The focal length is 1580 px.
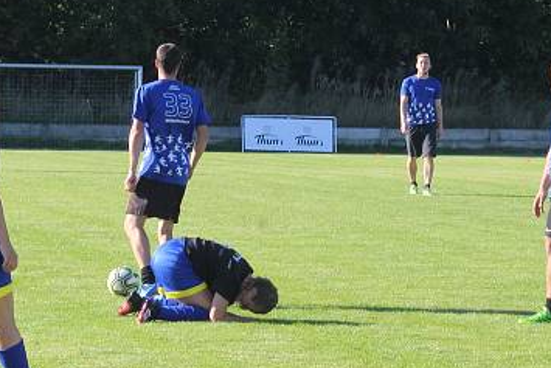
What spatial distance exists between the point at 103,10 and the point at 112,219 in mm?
31456

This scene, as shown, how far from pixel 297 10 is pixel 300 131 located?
10.0m

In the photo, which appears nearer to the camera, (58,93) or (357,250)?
(357,250)

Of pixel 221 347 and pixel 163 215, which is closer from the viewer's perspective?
pixel 221 347

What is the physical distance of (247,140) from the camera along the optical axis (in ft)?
147

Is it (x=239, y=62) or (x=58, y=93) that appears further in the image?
(x=239, y=62)

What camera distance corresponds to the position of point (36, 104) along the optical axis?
44959mm

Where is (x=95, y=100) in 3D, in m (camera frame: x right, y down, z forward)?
(-5.18, -2.41, 45.60)

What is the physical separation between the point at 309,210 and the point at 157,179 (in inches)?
356

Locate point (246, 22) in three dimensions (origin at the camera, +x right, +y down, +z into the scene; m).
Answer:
(-1.00, -5.45, 53.46)

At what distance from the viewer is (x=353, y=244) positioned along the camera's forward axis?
16.9 m

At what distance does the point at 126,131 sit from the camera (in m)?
45.4

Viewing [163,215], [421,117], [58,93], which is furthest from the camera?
[58,93]

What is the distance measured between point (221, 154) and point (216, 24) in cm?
1374

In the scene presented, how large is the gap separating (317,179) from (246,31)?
2485 cm

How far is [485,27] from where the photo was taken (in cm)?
5220

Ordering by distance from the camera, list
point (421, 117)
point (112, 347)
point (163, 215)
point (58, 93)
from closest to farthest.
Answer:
1. point (112, 347)
2. point (163, 215)
3. point (421, 117)
4. point (58, 93)

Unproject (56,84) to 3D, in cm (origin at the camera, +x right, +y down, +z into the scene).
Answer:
(-627, -285, 4545)

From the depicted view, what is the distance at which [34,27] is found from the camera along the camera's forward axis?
51.2m

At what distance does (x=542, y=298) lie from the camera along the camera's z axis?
42.1ft

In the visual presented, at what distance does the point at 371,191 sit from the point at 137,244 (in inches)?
526

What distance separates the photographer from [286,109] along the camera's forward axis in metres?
50.0

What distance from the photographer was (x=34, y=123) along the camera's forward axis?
44.7 meters
